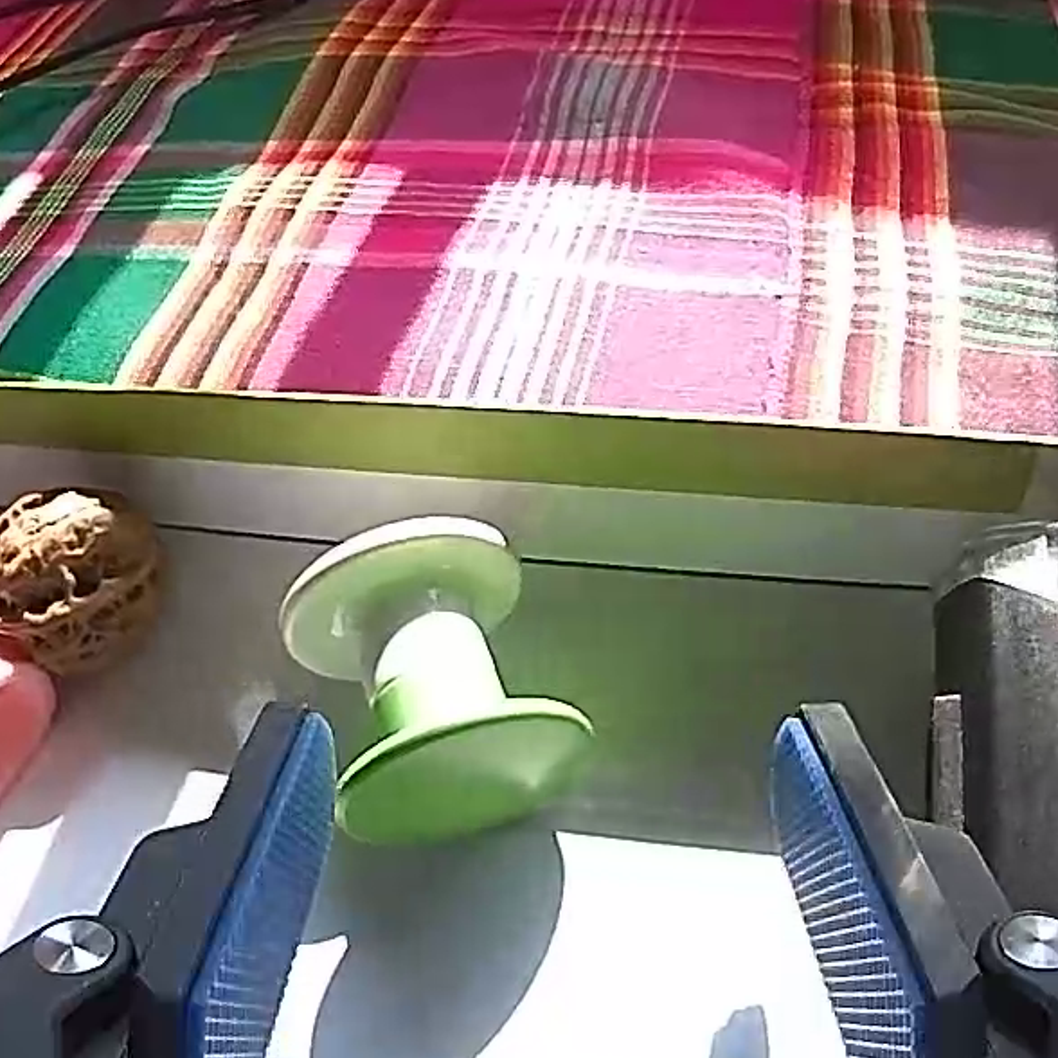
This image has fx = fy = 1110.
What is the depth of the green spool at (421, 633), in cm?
14.6
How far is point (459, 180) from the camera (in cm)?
24.0
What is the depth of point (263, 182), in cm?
24.8
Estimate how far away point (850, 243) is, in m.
0.212
